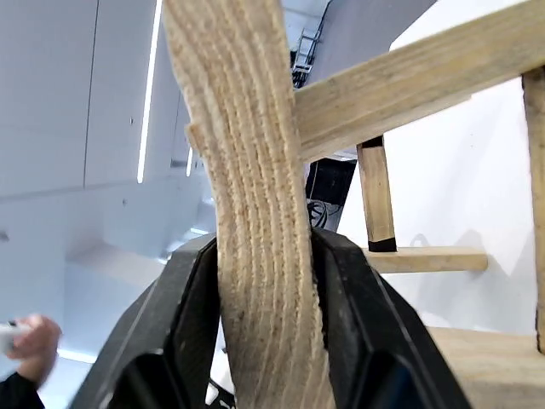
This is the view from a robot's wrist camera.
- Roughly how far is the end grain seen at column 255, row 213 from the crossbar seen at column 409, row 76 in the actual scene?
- Roughly 2.7 in.
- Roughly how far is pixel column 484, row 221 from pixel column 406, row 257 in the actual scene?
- Roughly 5.0 in.
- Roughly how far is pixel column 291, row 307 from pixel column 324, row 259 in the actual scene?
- Roughly 0.6 in.
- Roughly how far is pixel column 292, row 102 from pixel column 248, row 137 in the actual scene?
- Roughly 0.6 in.
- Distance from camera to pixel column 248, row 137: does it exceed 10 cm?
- No.
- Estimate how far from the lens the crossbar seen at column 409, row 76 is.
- Roughly 3.4 in.
